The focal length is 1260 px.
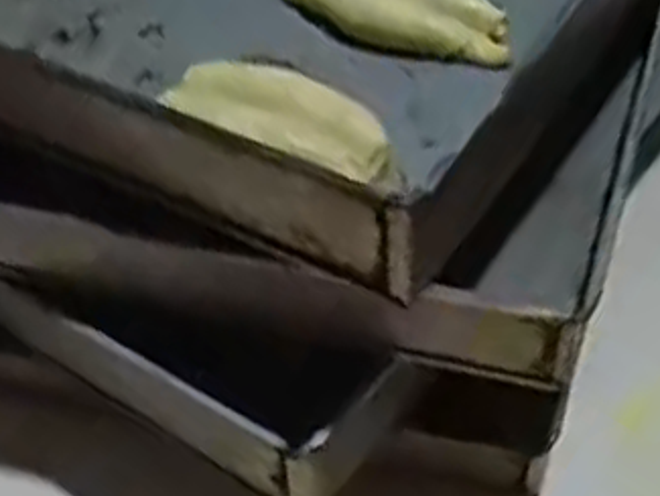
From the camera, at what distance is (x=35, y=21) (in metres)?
0.58

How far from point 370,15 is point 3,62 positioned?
159 mm

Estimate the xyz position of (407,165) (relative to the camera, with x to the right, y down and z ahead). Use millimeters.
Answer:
(31, -32, 499)

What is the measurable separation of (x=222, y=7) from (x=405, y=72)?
92 millimetres

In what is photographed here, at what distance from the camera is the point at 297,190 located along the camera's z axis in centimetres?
42.6

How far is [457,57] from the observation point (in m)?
0.54

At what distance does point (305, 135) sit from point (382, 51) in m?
0.08

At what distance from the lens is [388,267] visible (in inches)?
16.98

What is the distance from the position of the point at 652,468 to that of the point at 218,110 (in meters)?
0.32

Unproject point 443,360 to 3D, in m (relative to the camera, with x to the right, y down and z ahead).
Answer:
(0.044, 0.043, 0.481)

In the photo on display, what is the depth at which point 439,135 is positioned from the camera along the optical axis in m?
0.50

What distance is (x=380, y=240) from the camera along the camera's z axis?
42.5 centimetres

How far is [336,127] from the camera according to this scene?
0.49 metres

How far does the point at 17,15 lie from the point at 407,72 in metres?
0.18

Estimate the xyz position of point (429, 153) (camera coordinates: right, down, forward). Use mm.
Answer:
(39, -37, 499)

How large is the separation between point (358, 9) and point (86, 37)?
12.2 cm

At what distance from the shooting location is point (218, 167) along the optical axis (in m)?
0.45

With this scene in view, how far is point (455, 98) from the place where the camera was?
52.2cm
